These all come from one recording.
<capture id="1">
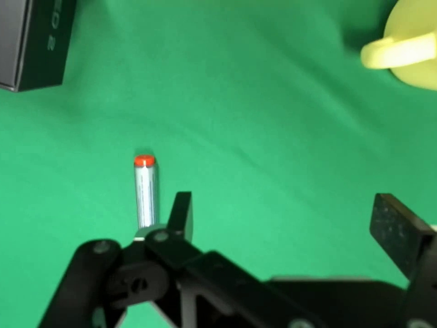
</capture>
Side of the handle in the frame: right.
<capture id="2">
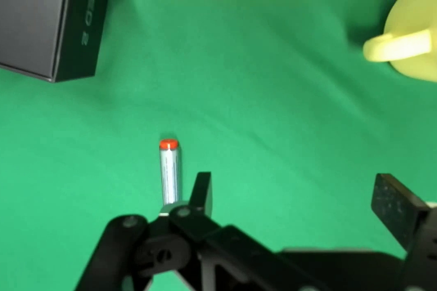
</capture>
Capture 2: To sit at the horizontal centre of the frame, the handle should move left.
